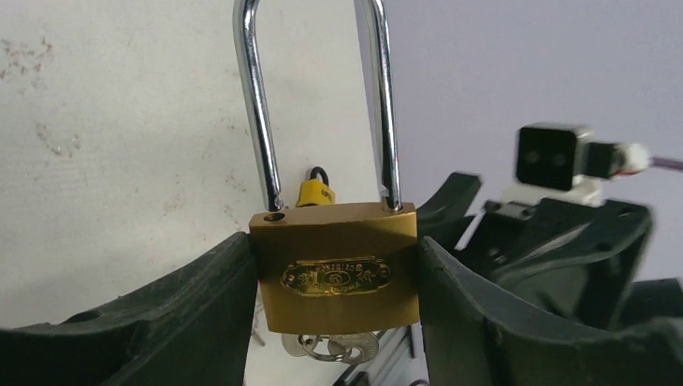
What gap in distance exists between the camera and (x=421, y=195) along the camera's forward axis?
720 millimetres

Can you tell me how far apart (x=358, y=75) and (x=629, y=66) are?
1.310ft

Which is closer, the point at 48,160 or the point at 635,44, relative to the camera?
the point at 48,160

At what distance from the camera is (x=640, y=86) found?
56.8 cm

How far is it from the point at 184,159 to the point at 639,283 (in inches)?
13.39

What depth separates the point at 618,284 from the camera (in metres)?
0.195

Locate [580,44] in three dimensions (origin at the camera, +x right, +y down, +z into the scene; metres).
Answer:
(0.358, -0.223, 0.595)

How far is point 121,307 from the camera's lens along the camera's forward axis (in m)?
0.082

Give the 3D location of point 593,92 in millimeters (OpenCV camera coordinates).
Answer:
(378, -151, 594)

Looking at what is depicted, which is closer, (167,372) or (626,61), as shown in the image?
(167,372)

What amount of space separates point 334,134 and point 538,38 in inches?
13.97

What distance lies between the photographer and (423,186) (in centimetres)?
71.6

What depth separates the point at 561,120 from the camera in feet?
2.019

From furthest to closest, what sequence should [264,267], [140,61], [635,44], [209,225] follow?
[635,44] > [209,225] > [140,61] > [264,267]

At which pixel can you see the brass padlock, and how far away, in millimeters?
[334,280], 134 millimeters

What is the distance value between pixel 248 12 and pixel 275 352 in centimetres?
36.0

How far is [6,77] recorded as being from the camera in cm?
22.2

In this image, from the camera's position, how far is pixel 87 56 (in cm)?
26.3
